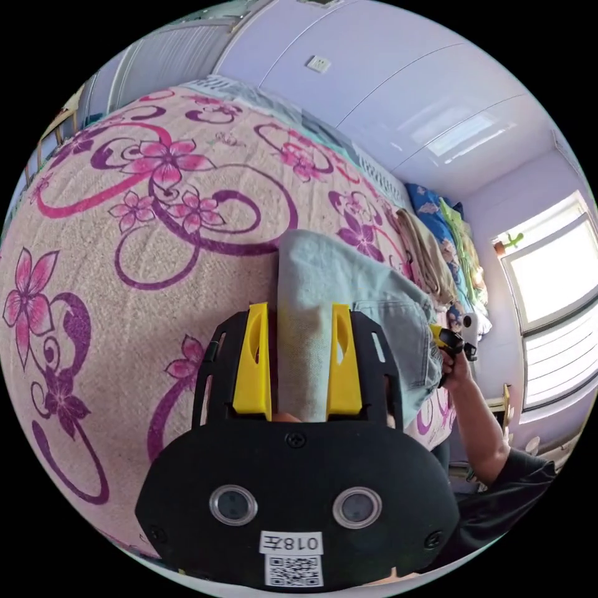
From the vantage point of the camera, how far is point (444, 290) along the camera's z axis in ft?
1.544

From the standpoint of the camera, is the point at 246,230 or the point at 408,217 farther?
the point at 408,217

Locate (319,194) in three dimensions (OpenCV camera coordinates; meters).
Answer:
(0.042, -0.244, 0.345)

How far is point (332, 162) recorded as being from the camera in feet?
1.510

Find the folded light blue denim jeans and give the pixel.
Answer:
[348, 299]

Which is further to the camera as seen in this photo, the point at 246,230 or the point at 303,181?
the point at 303,181

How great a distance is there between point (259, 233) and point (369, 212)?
1.293 feet

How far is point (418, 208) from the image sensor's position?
970mm

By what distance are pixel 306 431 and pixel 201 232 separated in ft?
0.724

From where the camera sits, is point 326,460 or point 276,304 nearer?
point 326,460

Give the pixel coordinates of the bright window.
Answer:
(547, 274)

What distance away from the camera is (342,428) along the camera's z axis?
49 mm

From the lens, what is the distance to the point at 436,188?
107.5 cm

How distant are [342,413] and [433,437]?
663mm

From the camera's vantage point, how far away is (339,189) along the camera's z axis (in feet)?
1.338

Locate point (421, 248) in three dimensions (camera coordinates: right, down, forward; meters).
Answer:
(0.441, -0.205, 0.534)

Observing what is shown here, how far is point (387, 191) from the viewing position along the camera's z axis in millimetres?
798

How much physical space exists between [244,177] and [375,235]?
0.356 meters

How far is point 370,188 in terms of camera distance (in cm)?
58.8
